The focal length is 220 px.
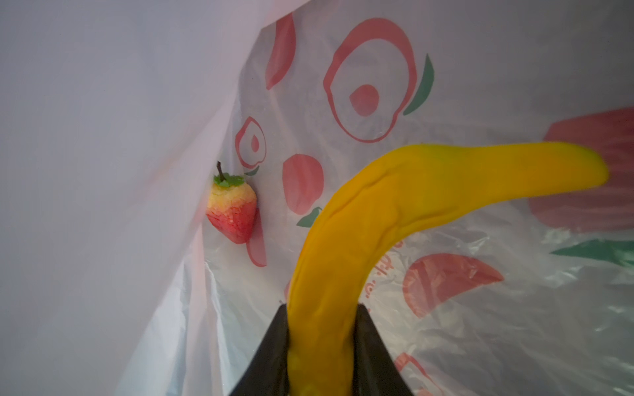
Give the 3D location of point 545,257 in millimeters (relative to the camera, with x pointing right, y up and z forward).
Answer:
(107, -28, 104)

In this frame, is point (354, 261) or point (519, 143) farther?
point (519, 143)

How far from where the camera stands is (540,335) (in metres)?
0.11

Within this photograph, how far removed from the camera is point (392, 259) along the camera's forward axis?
0.15 metres

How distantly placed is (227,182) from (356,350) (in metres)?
0.18

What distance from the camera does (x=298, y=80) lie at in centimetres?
16.5

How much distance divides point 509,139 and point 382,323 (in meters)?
0.14

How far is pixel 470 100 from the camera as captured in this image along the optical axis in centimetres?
10.7

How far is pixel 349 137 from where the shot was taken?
0.15 metres

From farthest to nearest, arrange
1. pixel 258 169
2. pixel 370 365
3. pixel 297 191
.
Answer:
1. pixel 258 169
2. pixel 297 191
3. pixel 370 365

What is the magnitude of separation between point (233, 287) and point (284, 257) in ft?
0.45

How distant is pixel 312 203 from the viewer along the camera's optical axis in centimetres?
18.5

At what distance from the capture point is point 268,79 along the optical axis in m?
0.18

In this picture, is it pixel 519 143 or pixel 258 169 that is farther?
pixel 258 169

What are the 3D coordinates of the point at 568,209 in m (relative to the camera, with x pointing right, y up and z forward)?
(0.108, -0.007, 0.096)

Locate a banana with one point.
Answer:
(395, 206)

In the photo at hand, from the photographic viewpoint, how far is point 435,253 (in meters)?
0.14

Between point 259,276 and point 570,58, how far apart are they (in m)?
0.28
